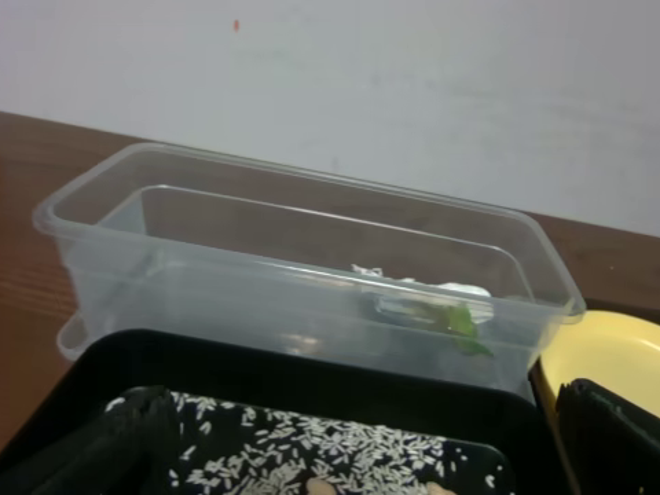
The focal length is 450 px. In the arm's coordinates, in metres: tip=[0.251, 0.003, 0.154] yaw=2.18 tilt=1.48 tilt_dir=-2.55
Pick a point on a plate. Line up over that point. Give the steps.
Plate: at (613, 349)
Where the gripper would land: below the image
Gap right in the image ≈ 0.248 m
Gap up in the image ≈ 0.216 m
Image right, in the arm's axes = (cos(yaw), sin(yaw)) = (cos(2.18), sin(2.18)) = (-0.572, 0.820)
Image up, in the arm's axes = (-sin(yaw), cos(yaw)) = (-0.820, -0.572)
Move = gap right × image right + gap up × image up = 0.248 × (-0.572, 0.820) + 0.216 × (-0.820, -0.572) = (-0.319, 0.080) m
New position = tip + move = (0.251, 0.003) + (-0.319, 0.080) = (-0.068, 0.083) m
Length of the move = √((-0.319)² + 0.080²) = 0.329 m
Lined up before the move (within 0.02 m)? 0.329 ≥ 0.02, so no
